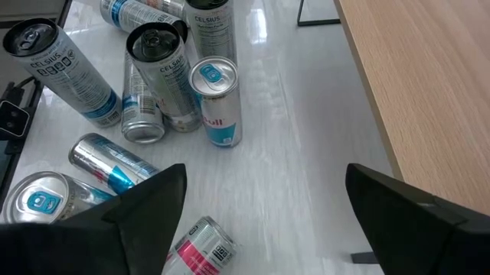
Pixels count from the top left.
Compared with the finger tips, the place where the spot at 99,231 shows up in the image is lower.
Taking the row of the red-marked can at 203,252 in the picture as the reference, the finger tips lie above it.
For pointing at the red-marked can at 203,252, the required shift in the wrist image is down.
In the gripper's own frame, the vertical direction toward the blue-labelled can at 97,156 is down.
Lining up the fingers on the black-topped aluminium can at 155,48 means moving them 9.9cm left and 5.1cm up.
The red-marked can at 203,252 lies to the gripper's left.
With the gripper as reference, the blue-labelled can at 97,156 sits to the left.
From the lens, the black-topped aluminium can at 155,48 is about 24.7cm away.
